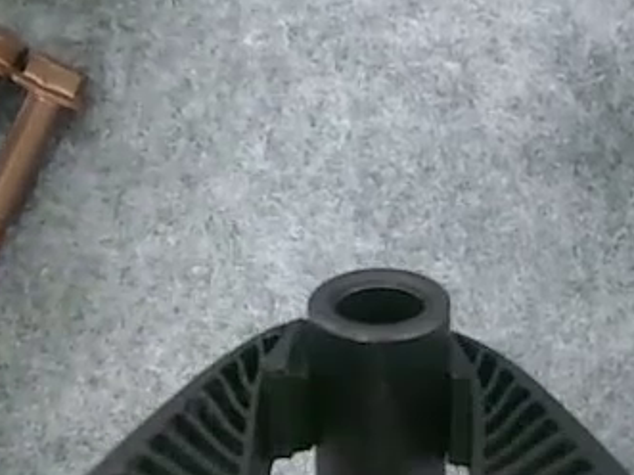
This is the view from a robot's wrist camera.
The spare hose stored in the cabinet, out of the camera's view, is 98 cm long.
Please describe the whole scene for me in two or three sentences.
Two ribbed black gripper fingers come in from the bottom of the view, with a hollow black cylinder standing upright between them. Behind them is a mottled grey surface that is mostly empty. Part of a copper-coloured object with a long bar is visible at the left edge.

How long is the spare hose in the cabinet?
98 cm long

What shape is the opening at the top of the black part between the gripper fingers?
The opening is round.

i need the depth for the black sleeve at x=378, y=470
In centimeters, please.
12.3 cm.

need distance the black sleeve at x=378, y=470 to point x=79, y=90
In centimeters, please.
15.7 cm.

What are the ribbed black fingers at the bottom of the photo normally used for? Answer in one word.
Gripping

